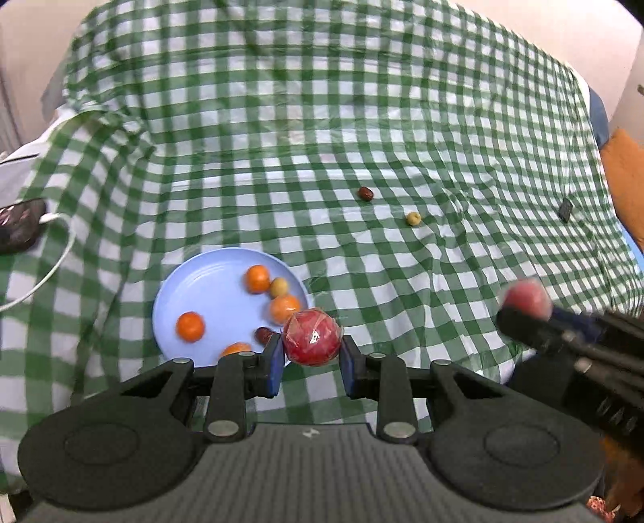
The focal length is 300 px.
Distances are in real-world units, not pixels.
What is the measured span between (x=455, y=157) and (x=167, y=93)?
0.694 meters

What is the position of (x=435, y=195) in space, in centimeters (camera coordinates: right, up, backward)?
(26.6, 15.9, -59.7)

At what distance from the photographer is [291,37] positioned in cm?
49.2

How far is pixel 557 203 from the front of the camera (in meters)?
0.696

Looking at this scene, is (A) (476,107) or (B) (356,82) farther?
(A) (476,107)

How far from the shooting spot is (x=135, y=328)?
0.342 metres

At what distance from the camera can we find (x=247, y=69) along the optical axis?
51.6 cm

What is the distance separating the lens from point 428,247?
1.605ft

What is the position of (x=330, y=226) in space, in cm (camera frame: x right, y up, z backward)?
(3.1, 7.2, -51.1)

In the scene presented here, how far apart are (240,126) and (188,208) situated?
0.220 metres

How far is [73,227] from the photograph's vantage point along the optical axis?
0.968ft

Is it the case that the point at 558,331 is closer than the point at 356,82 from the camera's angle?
Yes

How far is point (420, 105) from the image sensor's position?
0.645m

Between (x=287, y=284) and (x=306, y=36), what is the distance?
52.9cm

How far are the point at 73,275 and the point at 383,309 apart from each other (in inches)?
16.24

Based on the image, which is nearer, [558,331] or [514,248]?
[558,331]

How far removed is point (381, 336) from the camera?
38.5 centimetres

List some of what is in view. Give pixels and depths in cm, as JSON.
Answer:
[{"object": "checked desk", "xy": [362, 141], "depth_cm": 64.9}]
